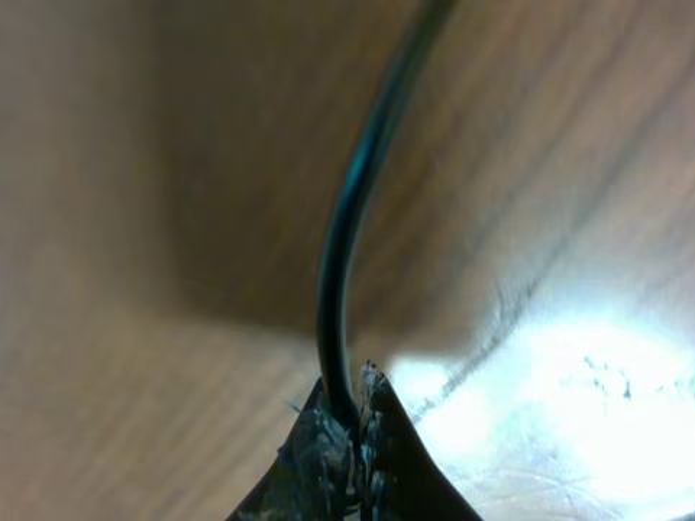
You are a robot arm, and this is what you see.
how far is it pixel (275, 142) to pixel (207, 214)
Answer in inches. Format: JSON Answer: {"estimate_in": 0.9}
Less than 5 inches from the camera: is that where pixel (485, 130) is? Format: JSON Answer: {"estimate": true}
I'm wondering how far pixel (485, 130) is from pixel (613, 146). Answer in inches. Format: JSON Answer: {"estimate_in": 1.0}
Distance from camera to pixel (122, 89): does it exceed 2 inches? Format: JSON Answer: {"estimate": true}
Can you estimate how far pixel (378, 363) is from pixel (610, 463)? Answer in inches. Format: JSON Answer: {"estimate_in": 2.3}
